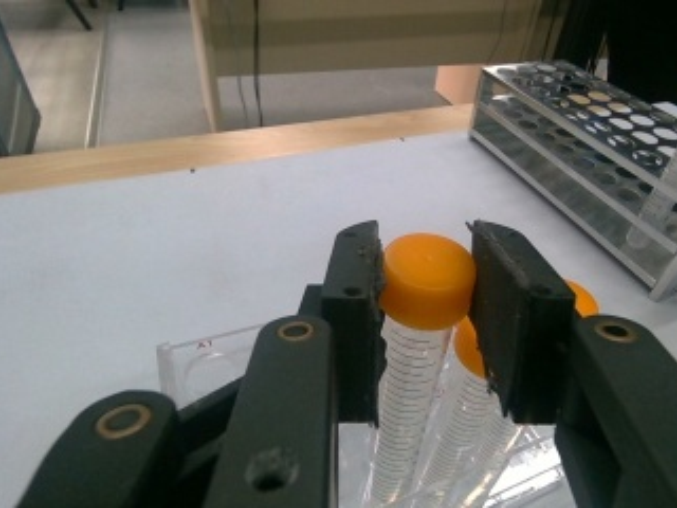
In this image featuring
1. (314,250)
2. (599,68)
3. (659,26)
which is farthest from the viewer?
(599,68)

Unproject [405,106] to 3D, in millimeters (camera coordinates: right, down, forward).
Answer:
(323, -707, 2186)

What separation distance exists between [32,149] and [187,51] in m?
1.376

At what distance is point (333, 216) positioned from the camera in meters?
0.355

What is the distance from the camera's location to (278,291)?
29.4cm

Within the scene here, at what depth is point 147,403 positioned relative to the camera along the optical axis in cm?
6.3

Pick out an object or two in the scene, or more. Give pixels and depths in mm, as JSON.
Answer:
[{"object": "tube", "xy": [419, 318], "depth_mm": 96}]

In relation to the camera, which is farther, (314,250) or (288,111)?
(288,111)

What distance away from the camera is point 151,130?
1971 millimetres

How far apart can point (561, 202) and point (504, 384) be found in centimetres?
31.9

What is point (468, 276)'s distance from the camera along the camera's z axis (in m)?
0.098

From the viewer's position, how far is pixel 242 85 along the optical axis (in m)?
1.618

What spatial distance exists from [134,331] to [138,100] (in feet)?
7.307

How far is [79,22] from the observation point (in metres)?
3.089

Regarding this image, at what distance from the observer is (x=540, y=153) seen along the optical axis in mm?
377

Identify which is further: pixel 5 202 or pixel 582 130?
pixel 5 202

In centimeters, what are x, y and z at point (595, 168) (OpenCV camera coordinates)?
(19.3, -6.5, 32.9)

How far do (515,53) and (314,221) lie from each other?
1.662 meters
